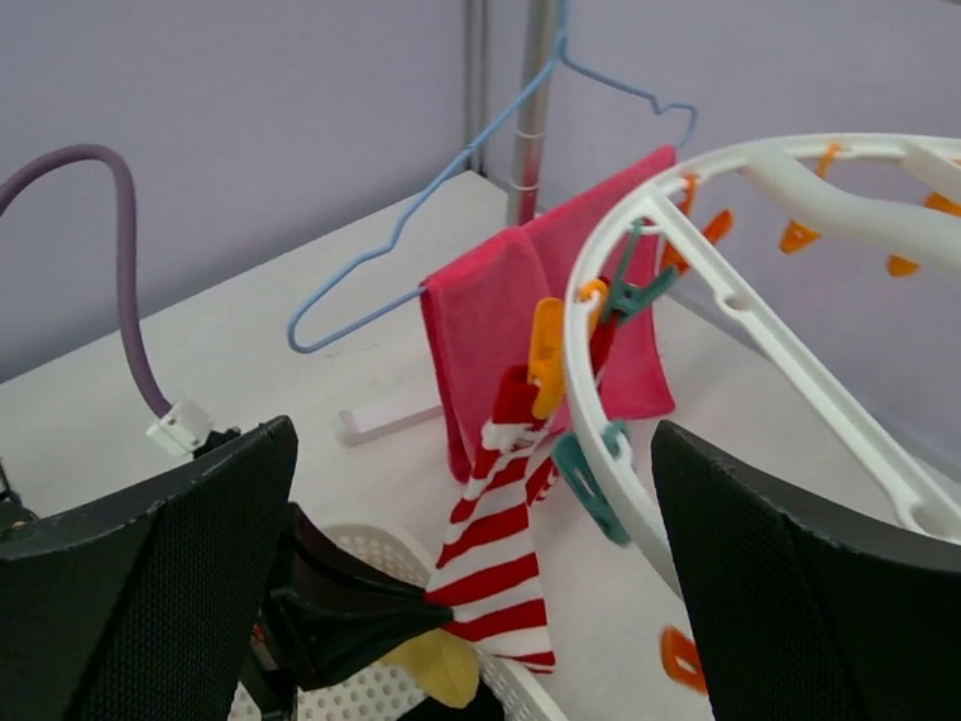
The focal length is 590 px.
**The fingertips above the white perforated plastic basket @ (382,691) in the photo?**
yes

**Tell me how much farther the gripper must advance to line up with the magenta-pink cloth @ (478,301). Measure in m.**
0.203 m

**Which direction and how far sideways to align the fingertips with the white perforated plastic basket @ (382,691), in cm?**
7.3 cm left

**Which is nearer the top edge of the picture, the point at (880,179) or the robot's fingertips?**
the point at (880,179)

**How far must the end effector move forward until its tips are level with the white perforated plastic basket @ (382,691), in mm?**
8 mm

